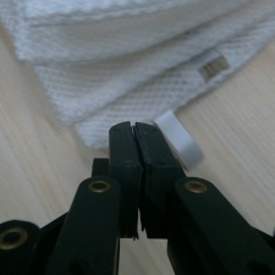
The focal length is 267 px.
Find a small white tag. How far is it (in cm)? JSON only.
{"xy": [180, 140], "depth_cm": 13.5}
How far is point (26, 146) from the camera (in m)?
0.15
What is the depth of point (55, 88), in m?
0.14
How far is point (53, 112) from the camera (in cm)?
15.0
